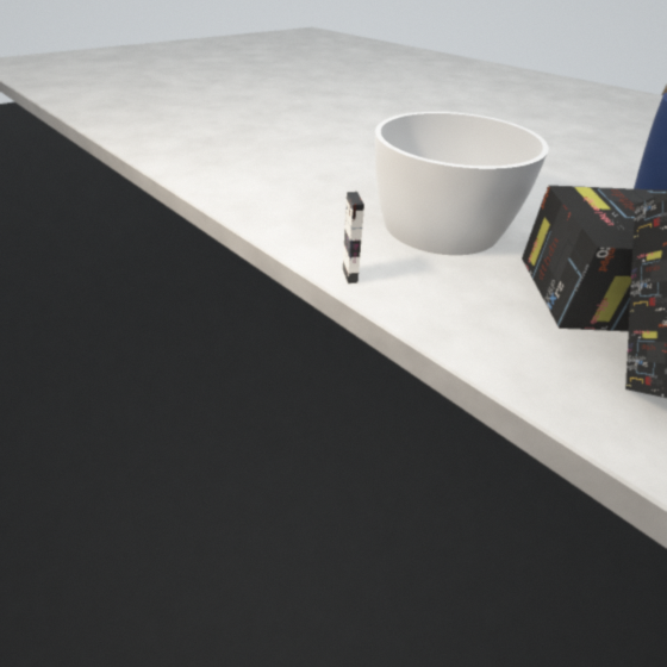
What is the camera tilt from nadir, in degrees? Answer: 49
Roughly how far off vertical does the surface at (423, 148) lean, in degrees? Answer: 9
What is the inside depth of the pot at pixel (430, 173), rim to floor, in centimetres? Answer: 8.8
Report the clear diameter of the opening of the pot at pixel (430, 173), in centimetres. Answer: 15.5
